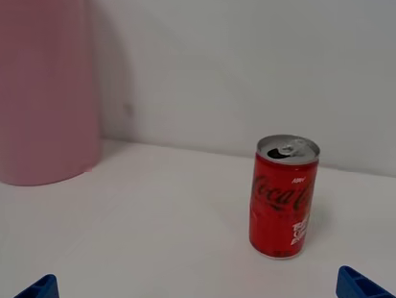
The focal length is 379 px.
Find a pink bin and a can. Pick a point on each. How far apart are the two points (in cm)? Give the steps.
Pink bin: at (32, 81), depth ≈ 39.8 cm
Can: at (284, 197), depth ≈ 30.4 cm
Gap across the image ≈ 27.2 cm
Depth gap = 39.8 − 30.4 = 9.4 cm
Straight-line distance = √(gap across the image² + depth gap²) = √(27.2² + 9.4²) = 28.8 cm
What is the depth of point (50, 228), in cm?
38.2
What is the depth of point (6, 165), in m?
0.442
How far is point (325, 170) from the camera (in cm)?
47.8
